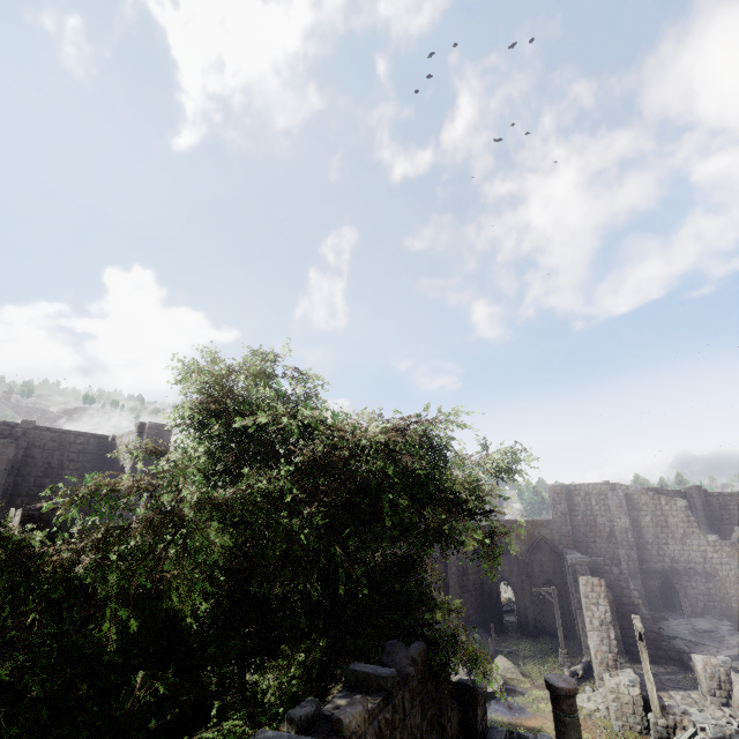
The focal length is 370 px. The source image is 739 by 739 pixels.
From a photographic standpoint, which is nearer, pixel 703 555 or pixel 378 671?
pixel 378 671

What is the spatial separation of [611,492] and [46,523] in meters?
42.0

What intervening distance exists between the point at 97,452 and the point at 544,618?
130 ft

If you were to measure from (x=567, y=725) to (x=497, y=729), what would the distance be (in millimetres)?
3980

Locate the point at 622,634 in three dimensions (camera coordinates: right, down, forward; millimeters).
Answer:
(17234, 18019, 25125)

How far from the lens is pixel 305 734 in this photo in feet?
15.4

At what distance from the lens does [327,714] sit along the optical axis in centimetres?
518

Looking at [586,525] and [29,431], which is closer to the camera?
[29,431]

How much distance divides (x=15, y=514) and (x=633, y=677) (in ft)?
84.7

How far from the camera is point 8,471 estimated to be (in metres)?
18.2

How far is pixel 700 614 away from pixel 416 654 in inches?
1542

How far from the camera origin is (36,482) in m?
19.2

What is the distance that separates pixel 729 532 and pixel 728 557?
10295 mm

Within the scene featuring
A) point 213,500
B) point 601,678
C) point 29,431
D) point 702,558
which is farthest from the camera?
point 702,558

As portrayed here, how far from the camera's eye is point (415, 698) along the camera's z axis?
261 inches

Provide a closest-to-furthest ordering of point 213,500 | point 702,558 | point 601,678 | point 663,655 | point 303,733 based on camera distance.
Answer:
point 303,733 → point 213,500 → point 601,678 → point 663,655 → point 702,558

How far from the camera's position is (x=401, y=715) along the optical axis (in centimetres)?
609

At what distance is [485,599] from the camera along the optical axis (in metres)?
35.8

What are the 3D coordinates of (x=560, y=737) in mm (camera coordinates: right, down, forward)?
(3683, 7088, 7121)

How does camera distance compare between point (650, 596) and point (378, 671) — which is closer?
point (378, 671)

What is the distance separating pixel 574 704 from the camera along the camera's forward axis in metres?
7.25

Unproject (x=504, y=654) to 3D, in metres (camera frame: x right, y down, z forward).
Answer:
(10.04, 21.24, 27.58)

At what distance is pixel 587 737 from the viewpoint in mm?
16078
